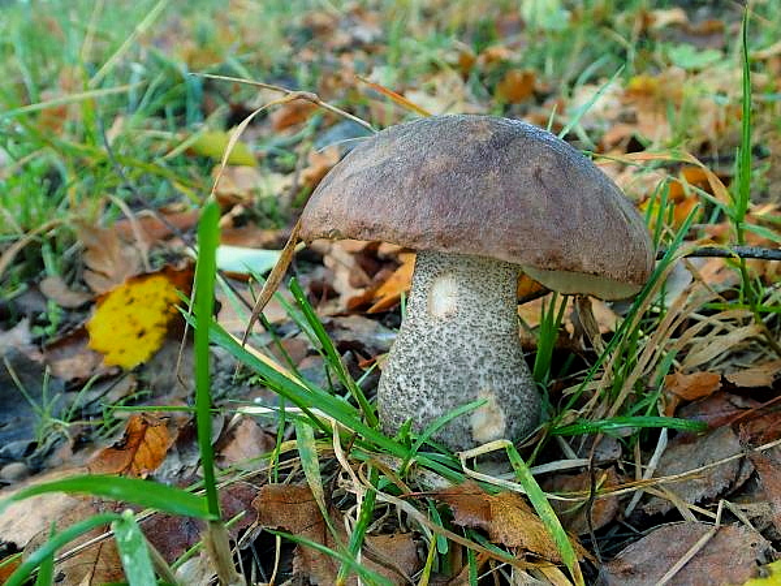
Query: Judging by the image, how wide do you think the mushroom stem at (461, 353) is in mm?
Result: 44 mm
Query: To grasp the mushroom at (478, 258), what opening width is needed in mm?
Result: Around 108 mm, I'd say.
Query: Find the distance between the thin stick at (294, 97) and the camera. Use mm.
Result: That's 386 mm.
